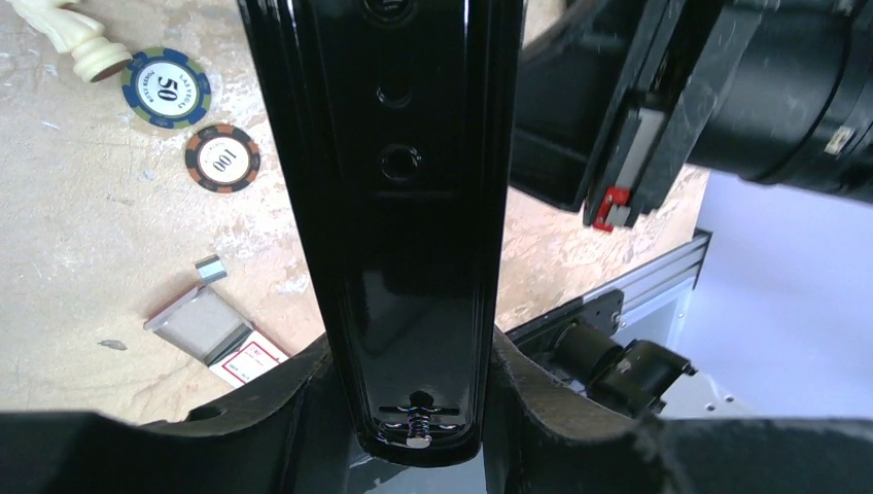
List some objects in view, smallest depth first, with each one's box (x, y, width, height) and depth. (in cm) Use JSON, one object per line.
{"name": "white chess piece", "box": [7, 0, 125, 82], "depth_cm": 19.3}
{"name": "blue poker chip", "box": [121, 47, 90, 82], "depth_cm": 22.6}
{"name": "black poker chip", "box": [185, 125, 75, 68], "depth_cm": 25.5}
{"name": "small gray block", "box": [196, 255, 32, 29], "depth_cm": 27.7}
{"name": "small open box", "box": [144, 285, 144, 102], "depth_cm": 28.8}

